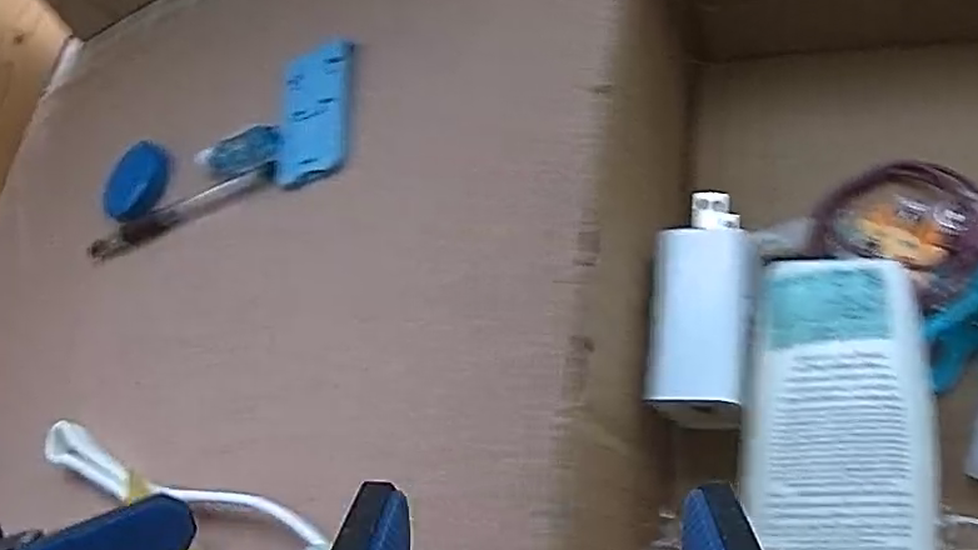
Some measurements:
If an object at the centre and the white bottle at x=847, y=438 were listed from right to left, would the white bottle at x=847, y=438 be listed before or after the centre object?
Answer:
before
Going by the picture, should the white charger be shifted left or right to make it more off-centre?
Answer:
right
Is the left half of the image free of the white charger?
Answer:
yes
